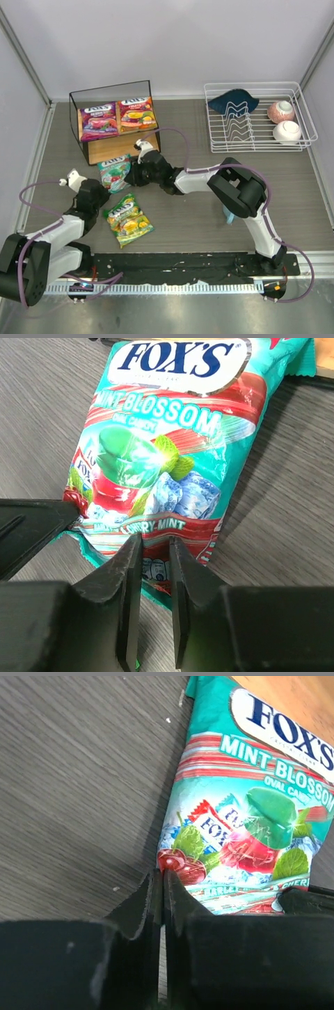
- Euclidean distance to the teal-green candy bag at (160, 446) from fingertips (centimetres): 5
